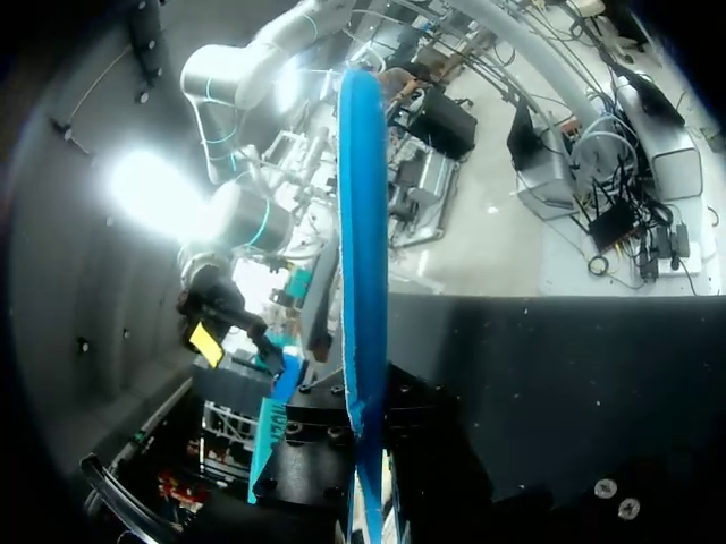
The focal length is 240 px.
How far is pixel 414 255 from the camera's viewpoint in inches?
82.23

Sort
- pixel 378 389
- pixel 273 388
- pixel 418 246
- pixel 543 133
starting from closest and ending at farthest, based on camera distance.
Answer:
1. pixel 378 389
2. pixel 543 133
3. pixel 273 388
4. pixel 418 246

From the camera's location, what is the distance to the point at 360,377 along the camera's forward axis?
0.227 ft

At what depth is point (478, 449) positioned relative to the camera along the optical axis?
0.486ft

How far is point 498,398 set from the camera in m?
0.16

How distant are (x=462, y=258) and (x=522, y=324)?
53.53 inches

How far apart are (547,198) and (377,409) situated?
93.1 cm

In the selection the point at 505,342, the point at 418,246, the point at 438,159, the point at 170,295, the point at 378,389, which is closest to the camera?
the point at 378,389

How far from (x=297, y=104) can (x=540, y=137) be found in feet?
19.94

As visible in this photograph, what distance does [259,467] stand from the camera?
0.29 metres

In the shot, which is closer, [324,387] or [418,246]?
[324,387]

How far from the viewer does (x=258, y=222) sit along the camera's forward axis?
40.0 cm

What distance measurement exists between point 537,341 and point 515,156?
795 mm

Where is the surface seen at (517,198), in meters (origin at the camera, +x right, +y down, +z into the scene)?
(0.820, -0.448, 1.097)

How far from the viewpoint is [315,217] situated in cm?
467.8

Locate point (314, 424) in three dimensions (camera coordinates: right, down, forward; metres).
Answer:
(-0.019, 0.051, 0.072)

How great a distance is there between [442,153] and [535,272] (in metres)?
1.41

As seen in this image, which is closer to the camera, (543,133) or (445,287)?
(543,133)

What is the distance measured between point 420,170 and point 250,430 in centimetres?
463.2

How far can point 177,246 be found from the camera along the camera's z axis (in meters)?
3.18

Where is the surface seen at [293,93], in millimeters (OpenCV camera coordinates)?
(-1741, -4216, 4009)

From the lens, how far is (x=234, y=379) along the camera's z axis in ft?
4.82

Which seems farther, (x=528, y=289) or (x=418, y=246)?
(x=418, y=246)
